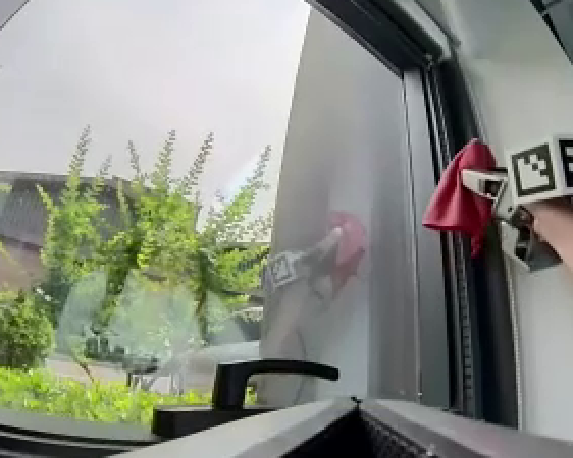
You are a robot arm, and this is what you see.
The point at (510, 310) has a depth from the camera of 38.6 centimetres.
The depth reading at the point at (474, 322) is 39.7 centimetres.
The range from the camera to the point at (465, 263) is 42.9 centimetres.
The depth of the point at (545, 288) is 35.9 centimetres.
